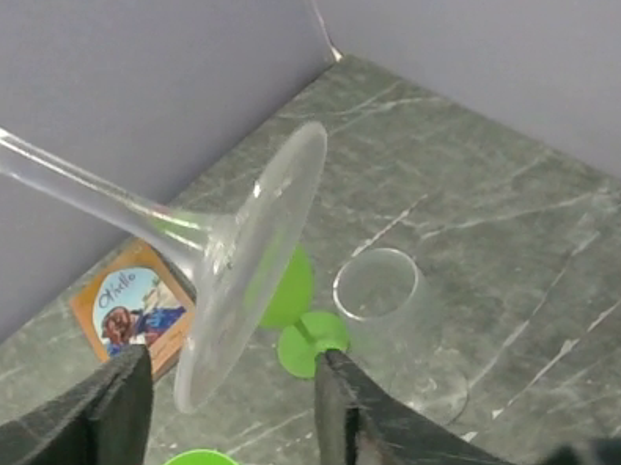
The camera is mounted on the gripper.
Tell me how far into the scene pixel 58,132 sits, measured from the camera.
73.7 cm
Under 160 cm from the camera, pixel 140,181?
yes
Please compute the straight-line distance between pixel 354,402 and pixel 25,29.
69.2 cm
